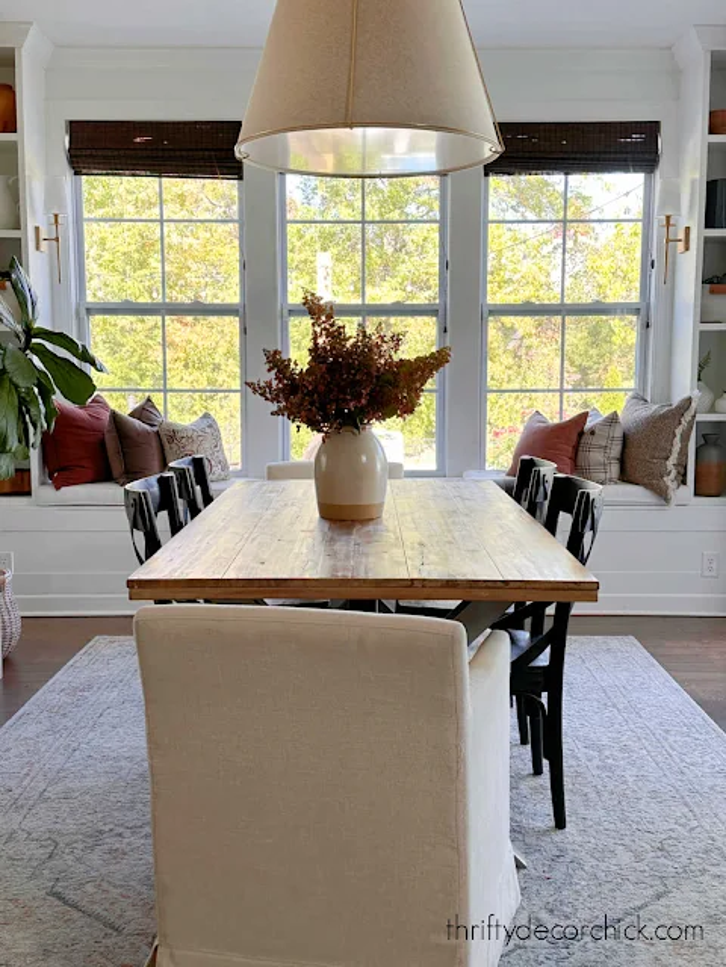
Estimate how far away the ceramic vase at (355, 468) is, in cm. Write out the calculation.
Edges: (350, 428), (350, 522)
Actual span: about 27.4 cm
Span in pixels = 522 - 428 = 94 px
Focal length: about 940 px
Distance = focal length * actual span / span in pixels = 940 * 27.4 / 94 = 274.0 cm
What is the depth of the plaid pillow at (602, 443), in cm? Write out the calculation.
Edges: (612, 412), (606, 484)
Actual span: about 38.0 cm
Span in pixels = sqrt((612 - 606)^2 + (484 - 412)^2) = 72 px
Distance = focal length * actual span / span in pixels = 940 * 38.0 / 72 = 496.1 cm
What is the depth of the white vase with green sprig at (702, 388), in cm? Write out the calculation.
Edges: (707, 351), (707, 413)
Actual span: about 33.0 cm
Span in pixels = 413 - 351 = 62 px
Distance = focal length * actual span / span in pixels = 940 * 33.0 / 62 = 500.3 cm
